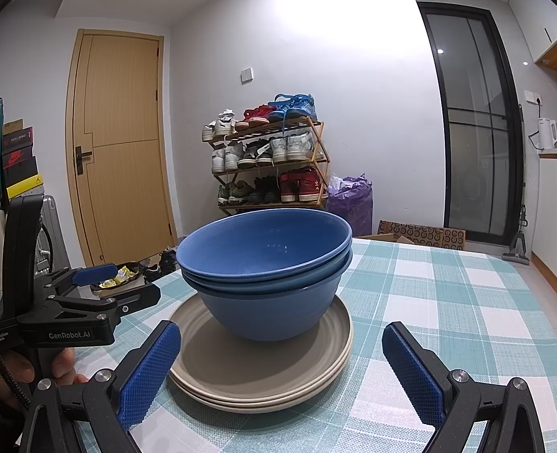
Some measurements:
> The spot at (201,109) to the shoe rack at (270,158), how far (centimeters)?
103.6 centimeters
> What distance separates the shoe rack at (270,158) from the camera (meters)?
1.238 meters
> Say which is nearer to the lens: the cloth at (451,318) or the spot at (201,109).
the cloth at (451,318)
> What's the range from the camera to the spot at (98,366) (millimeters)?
201 millimeters
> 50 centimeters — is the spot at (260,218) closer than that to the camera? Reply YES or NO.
YES
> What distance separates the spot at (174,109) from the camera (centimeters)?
198.3 centimeters
